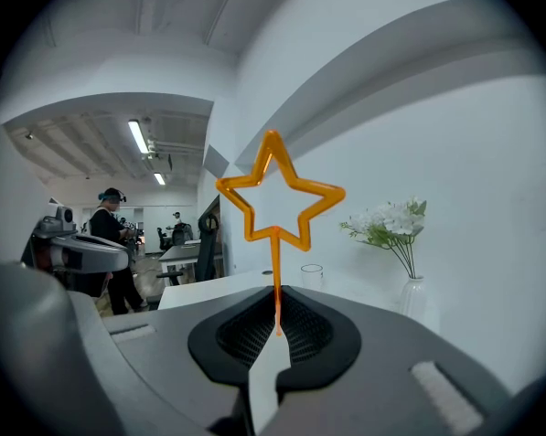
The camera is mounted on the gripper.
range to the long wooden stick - no long wooden stick in view
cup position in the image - [311, 274]
